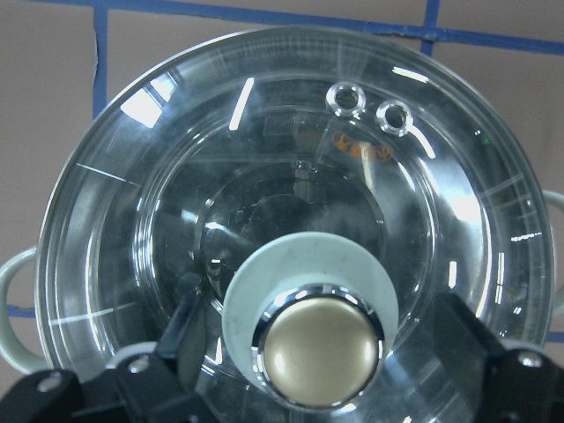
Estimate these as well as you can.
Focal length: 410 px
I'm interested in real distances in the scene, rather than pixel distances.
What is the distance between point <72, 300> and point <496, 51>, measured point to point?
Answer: 33.0 cm.
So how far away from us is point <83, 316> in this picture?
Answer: 19.0 cm.
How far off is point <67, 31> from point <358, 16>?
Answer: 21.2 cm.
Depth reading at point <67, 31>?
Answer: 29.7 cm.
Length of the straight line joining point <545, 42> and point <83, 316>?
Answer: 36.4 cm.
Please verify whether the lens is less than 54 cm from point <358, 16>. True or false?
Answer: True.
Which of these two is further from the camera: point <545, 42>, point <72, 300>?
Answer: Point <545, 42>.
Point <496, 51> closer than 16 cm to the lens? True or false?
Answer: False.
